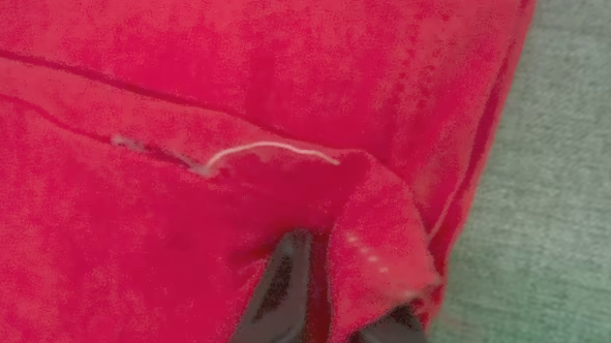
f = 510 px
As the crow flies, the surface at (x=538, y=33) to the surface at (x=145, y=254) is 8.6 cm.
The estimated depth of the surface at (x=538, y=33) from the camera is 9.6 cm.
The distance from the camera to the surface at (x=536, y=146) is 9.3 cm.
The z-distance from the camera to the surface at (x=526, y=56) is 9.6 cm.
